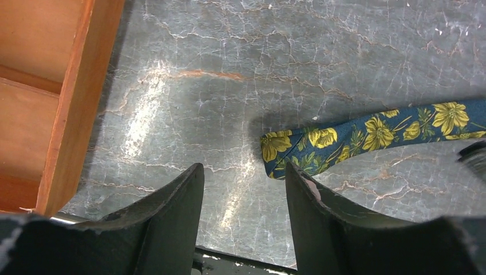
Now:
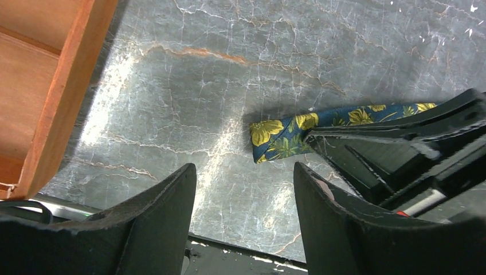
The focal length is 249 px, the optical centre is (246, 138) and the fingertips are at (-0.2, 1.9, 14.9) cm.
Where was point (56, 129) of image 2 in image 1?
[65, 155]
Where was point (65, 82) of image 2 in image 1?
[66, 117]
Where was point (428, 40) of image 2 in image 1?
[446, 32]
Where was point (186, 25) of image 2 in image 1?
[180, 49]
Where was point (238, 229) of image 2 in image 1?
[248, 242]
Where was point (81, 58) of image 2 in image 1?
[80, 94]
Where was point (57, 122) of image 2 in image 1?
[65, 148]
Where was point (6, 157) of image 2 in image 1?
[33, 183]
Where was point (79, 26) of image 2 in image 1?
[74, 67]
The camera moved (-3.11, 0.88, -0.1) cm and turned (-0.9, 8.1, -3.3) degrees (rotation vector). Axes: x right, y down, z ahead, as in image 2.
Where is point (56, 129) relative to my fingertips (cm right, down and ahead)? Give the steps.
In image 1: (65, 155)
Lens distortion: small
Without the rotation = (65, 155) rotated by (0.9, -8.1, 3.3) degrees = (4, 140)
Shift in x = 4 - 56 = -52 px
Pixels from centre = 4 - 246 = -242 px
Depth = (focal length * move right - pixels from centre * move ahead) / shift = (249 * (-3.11) - (-242) * (-0.1)) / (-52) = (-774.39 - 24.2) / (-52) = -798.59 / (-52) = 15.4 cm
Right of the camera ~ -12.0 cm
Down from the camera ~ -0.5 cm
Offset = (right, down, depth) - fingertips = (-12.0, -0.5, 15.4) - (-0.2, 1.9, 14.9) = (-11.8, -2.4, 0.5) cm
Between the fingers? no
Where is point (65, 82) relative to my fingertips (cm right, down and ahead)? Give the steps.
In image 1: (66, 117)
Lens distortion: small
Without the rotation = (66, 117) rotated by (0.9, -8.1, 3.3) degrees = (7, 97)
Shift in x = 7 - 65 = -58 px
Pixels from centre = 7 - 246 = -239 px
Depth = (focal length * move right - pixels from centre * move ahead) / shift = (249 * (-3.11) - (-239) * (-0.1)) / (-58) = (-774.39 - 23.9) / (-58) = -798.29 / (-58) = 13.8 cm
Right of the camera ~ -10.2 cm
Down from the camera ~ -3.2 cm
Offset = (right, down, depth) - fingertips = (-10.2, -3.2, 13.8) - (-0.2, 1.9, 14.9) = (-10.0, -5.1, -1.1) cm
Between the fingers? no
